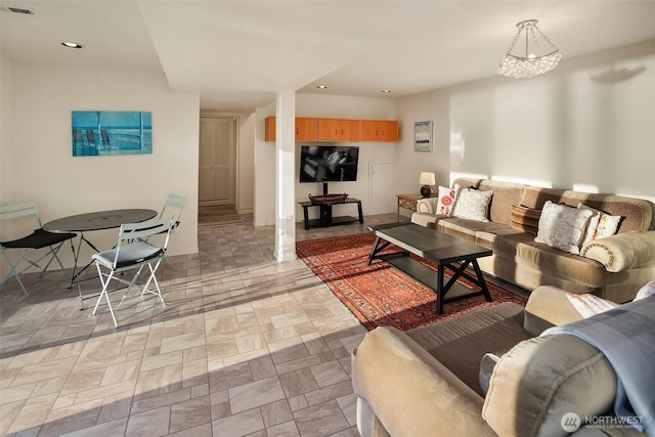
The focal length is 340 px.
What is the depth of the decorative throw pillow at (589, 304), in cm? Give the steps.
Opposite edges: (569, 303), (619, 304)
Actual size ≈ 23.0 cm
Size in pixels = √((619 − 569)² + (304 − 303)²) = 50 px
Distance from the camera = focal length × actual size ÷ size in pixels = 340 × 23.0 ÷ 50 = 156.4 cm
